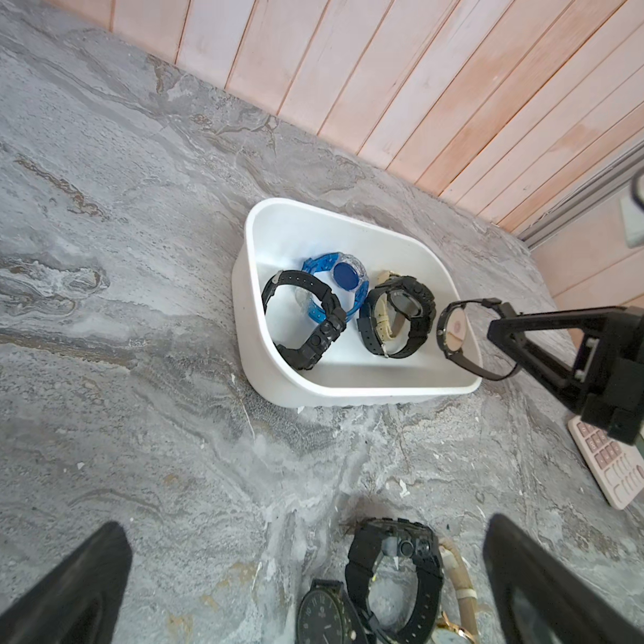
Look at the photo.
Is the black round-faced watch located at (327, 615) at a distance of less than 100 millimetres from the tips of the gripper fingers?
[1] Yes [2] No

[2] No

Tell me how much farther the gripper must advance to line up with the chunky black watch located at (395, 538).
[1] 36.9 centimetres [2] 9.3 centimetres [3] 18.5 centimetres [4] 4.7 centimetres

[2] 9.3 centimetres

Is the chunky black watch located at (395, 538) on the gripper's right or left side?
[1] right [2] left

[1] right

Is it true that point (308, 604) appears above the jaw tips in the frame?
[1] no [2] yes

[1] no

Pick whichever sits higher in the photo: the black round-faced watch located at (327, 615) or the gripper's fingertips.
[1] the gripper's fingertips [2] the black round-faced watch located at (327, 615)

[1] the gripper's fingertips

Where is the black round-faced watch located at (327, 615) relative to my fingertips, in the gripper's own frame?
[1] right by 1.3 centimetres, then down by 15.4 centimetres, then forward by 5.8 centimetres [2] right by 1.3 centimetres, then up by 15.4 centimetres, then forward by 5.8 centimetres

[1] right by 1.3 centimetres, then down by 15.4 centimetres, then forward by 5.8 centimetres

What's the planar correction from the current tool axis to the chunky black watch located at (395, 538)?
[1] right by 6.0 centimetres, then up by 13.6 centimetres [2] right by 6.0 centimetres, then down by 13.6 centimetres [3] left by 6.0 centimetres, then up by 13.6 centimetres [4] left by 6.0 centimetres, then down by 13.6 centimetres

[2] right by 6.0 centimetres, then down by 13.6 centimetres

